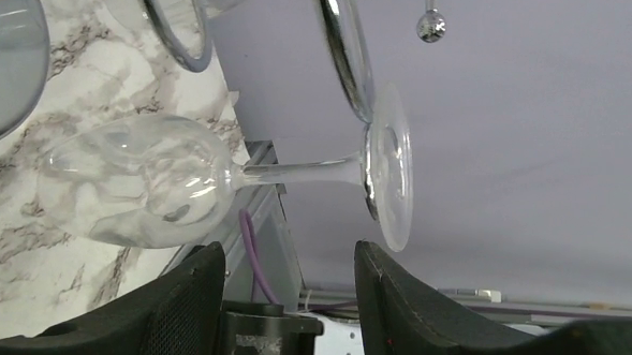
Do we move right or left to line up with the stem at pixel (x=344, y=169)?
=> right
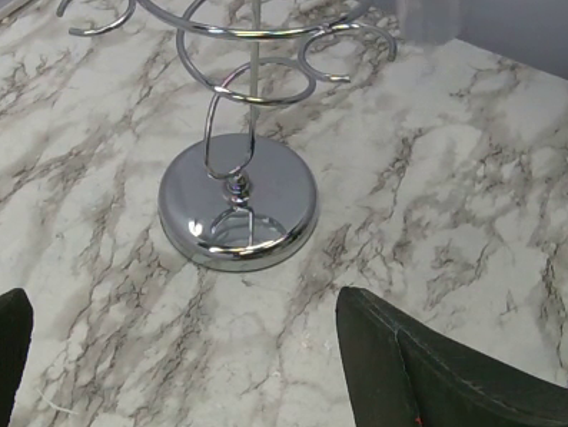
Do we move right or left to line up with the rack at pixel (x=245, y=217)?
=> right
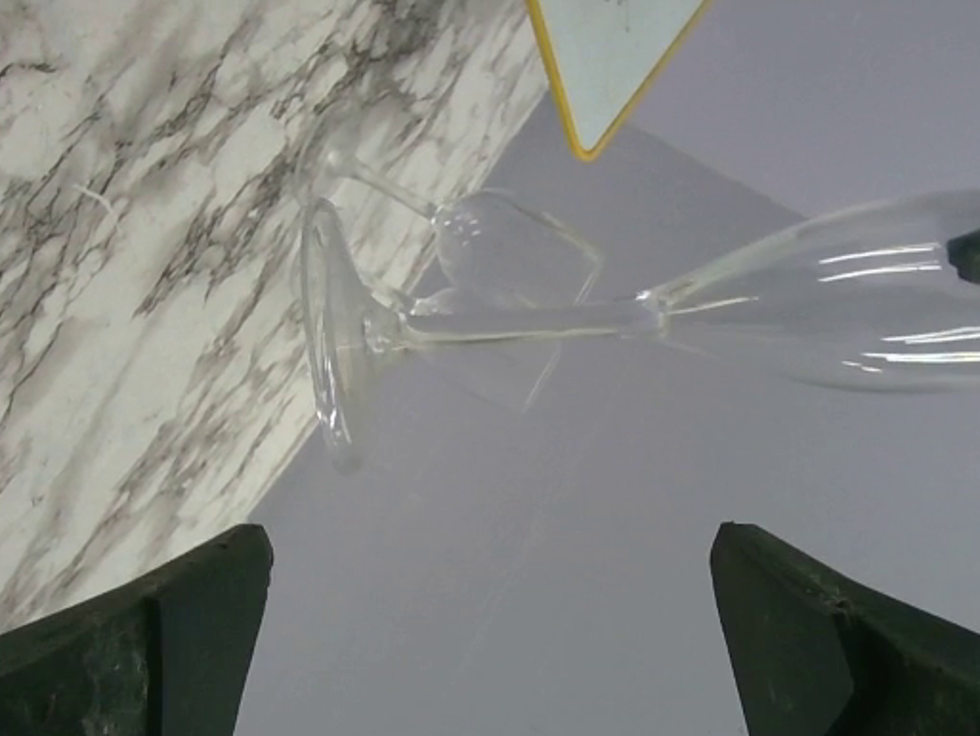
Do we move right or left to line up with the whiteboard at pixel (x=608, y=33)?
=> right
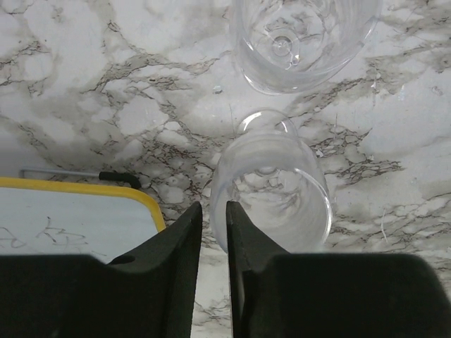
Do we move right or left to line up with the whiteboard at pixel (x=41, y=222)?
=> left
